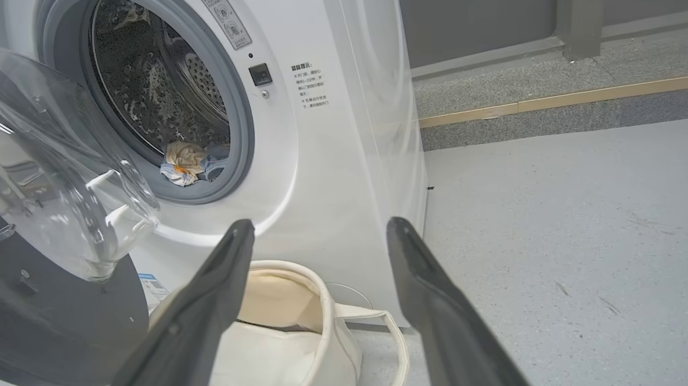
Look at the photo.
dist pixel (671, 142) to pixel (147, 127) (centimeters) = 120.8
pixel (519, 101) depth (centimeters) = 96.5
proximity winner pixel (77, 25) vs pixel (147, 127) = pixel (77, 25)
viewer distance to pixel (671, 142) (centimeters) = 84.7
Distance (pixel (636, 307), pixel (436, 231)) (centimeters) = 36.4
